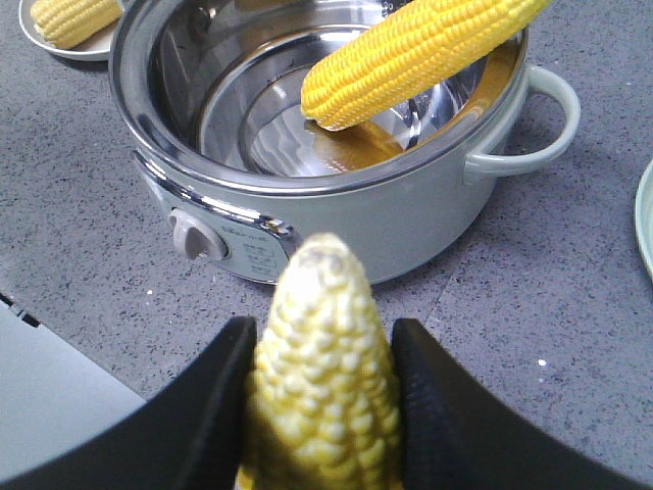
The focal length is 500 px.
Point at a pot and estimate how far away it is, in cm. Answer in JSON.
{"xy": [246, 179], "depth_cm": 24.6}
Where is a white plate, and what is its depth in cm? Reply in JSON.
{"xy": [94, 50], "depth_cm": 50.0}
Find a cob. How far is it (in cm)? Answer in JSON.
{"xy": [432, 38], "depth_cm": 26.4}
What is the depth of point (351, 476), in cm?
9.0
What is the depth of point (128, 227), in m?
0.399
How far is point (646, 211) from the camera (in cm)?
33.3
